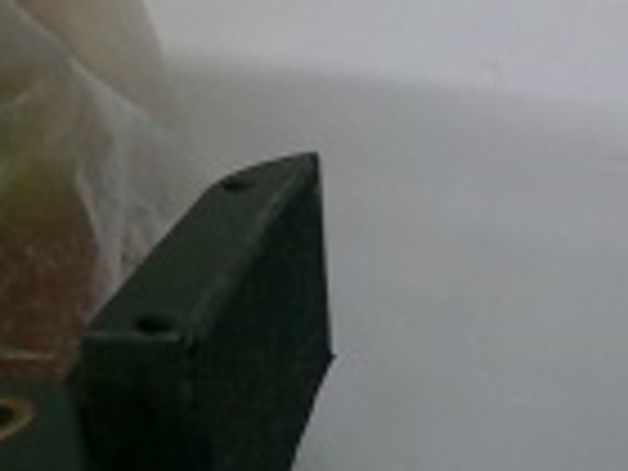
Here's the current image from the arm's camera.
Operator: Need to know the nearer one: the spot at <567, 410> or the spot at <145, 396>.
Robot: The spot at <145, 396>.
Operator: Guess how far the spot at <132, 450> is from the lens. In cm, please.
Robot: 7.4 cm.
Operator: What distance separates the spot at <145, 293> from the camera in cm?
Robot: 7.9 cm.
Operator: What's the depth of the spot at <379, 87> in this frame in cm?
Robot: 22.1 cm.
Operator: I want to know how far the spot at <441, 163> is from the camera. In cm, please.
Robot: 20.3 cm.
